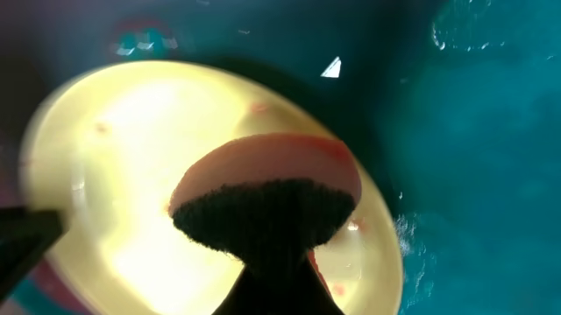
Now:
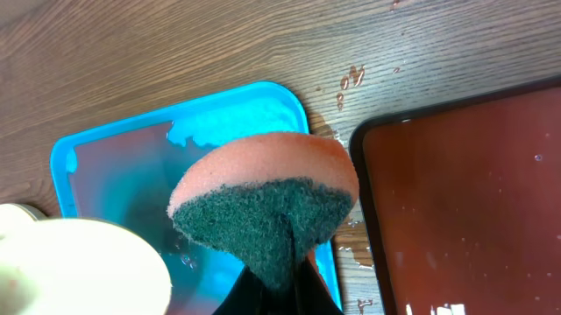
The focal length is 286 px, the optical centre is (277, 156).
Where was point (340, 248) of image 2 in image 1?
out of view
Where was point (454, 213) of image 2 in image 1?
out of view
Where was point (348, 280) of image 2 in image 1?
out of view
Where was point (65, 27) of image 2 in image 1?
out of view
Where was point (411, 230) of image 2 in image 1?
out of view
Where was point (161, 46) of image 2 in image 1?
out of view
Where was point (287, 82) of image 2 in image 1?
out of view
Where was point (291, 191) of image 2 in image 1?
moved
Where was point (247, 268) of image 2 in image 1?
on the gripper
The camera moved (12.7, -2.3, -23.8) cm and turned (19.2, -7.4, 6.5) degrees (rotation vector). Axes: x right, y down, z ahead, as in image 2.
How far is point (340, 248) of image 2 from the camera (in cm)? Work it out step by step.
Same point in image 1: out of view, so can't triangulate
Depth by eye ≈ 30.3 cm
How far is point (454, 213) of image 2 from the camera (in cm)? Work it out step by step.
Same point in image 1: out of view, so can't triangulate
Depth by eye ≈ 25.8 cm
